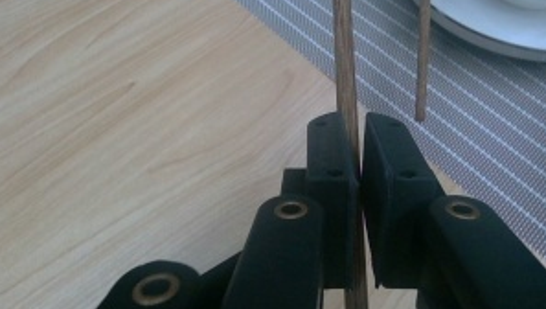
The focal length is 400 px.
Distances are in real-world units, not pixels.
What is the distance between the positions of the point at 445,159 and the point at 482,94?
50 mm

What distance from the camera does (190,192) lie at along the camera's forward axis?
0.694 ft

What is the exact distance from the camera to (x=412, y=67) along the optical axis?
9.17 inches

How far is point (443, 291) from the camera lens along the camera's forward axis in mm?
68

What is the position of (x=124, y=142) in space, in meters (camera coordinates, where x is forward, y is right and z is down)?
(0.230, -0.081, -0.007)

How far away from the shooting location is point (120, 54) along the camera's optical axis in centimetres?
26.0

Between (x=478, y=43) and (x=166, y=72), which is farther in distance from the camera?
(x=166, y=72)

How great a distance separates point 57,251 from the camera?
0.205 m

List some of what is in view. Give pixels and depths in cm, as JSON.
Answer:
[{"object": "plate", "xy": [478, 15], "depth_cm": 23.6}, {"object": "striped mat", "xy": [515, 125], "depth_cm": 20.8}]

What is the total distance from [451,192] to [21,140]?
235 mm

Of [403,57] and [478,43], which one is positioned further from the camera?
[403,57]

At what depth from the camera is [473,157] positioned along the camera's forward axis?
20.2 centimetres

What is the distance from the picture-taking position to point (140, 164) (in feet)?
0.729

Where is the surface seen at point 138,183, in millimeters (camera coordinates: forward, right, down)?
(217, -69, 15)

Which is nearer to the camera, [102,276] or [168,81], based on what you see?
[102,276]

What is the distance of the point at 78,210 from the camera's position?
0.214m

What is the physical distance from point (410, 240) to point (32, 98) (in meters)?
0.248

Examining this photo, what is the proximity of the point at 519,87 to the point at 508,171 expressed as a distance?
58mm
